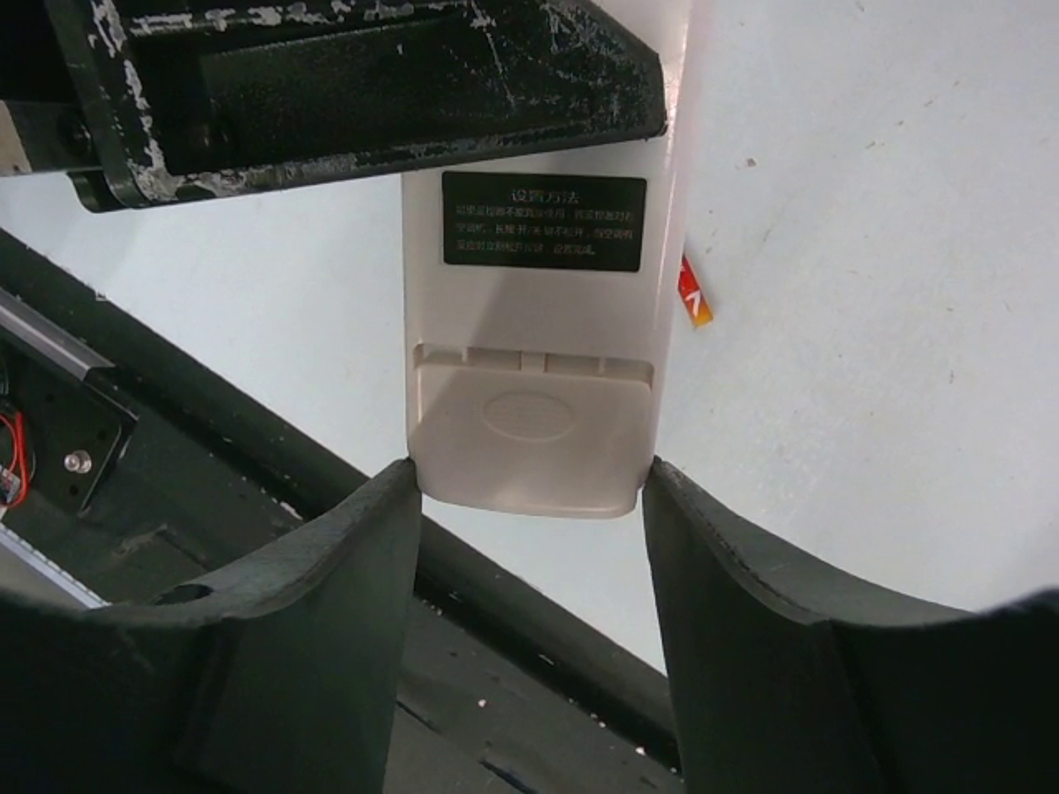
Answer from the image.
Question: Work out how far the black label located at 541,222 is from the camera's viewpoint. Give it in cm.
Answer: 12.1 cm

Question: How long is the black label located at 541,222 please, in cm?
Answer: 3.7 cm

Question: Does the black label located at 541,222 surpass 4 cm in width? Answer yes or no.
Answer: no

